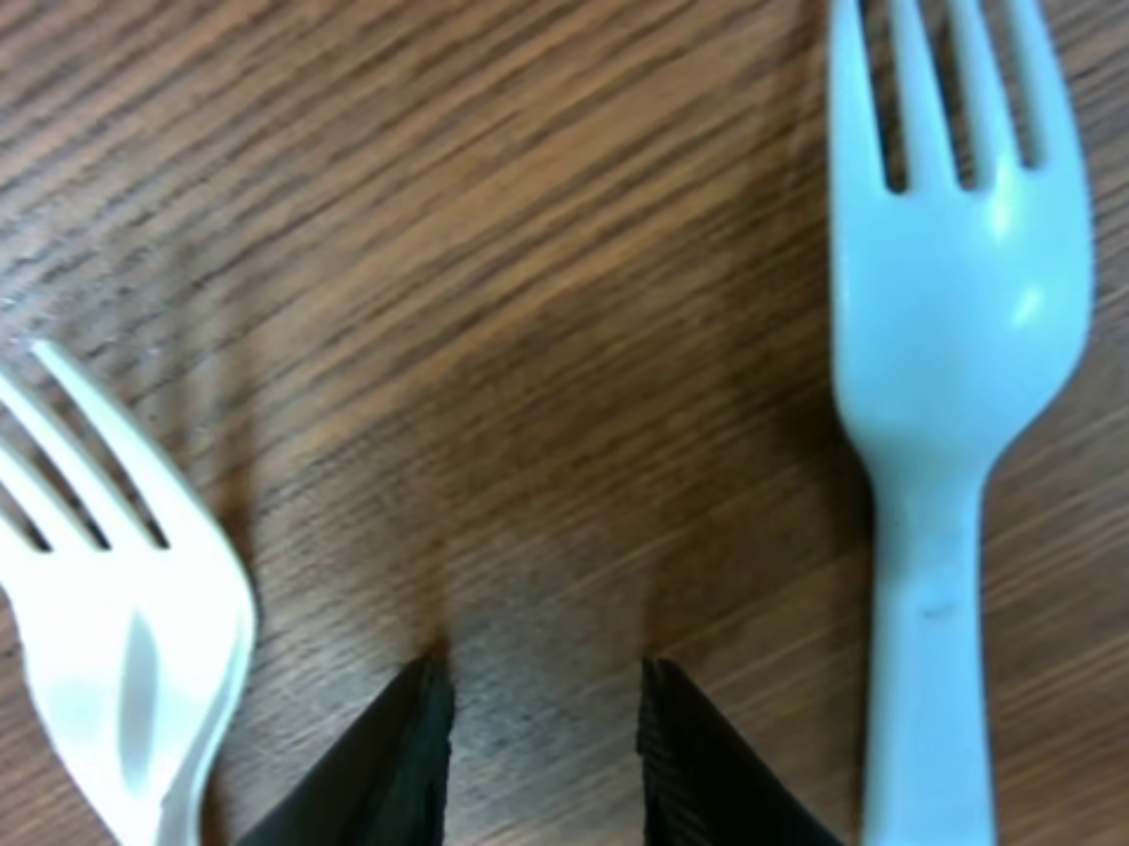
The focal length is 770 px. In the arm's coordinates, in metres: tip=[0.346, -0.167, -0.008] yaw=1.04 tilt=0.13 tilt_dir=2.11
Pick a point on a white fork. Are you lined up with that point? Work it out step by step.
White fork: at (132, 607)
Going straight down, the gripper lands at: (540, 678)
Error right in the picture: about -0.047 m
Error up in the picture: about 0.014 m
Picture right, in the arm's axes = (cos(yaw), sin(yaw)) = (cos(1.04), sin(1.04)) = (0.506, 0.862)
Picture up, in the arm's axes = (-sin(yaw), cos(yaw)) = (-0.862, 0.506)
Move = error right * picture right + error up * picture up = -0.047 * (0.506, 0.862) + 0.014 * (-0.862, 0.506) = (-0.036, -0.033) m
New position = tip + move = (0.346, -0.167) + (-0.036, -0.033) = (0.310, -0.200) m
Length of the move = sqrt((-0.036)^2 + (-0.033)^2) = 0.049 m
Lined up (within 0.02 m)? 0.049 >= 0.02, so no
